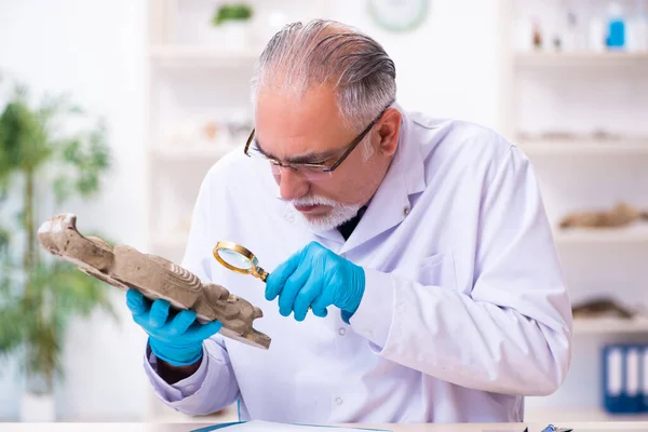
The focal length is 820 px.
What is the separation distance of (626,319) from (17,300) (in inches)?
100.0

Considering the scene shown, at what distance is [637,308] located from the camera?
3.47 meters

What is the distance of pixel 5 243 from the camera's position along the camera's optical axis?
3.44 meters

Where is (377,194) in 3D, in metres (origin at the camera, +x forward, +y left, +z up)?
(1.52, -0.10, 0.04)

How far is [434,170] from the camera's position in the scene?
1.56m

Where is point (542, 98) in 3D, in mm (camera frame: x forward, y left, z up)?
(3531, -946, 507)

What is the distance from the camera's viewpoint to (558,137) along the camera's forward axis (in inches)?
131

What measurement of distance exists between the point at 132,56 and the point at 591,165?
82.5 inches

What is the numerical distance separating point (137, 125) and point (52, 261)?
716mm

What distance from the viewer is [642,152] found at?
10.9 feet

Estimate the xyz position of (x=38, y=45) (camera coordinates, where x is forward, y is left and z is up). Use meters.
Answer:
(3.70, 1.30, 0.77)

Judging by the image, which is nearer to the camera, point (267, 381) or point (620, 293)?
point (267, 381)

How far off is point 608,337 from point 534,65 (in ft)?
4.02

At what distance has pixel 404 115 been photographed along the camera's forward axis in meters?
1.60

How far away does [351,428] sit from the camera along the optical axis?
3.99 ft

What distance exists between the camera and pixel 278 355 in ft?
5.00

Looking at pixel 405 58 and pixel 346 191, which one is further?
pixel 405 58

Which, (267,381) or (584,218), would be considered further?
(584,218)

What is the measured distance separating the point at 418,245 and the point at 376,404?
0.30 m

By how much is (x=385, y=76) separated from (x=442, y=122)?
241 millimetres

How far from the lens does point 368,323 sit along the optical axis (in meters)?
1.34
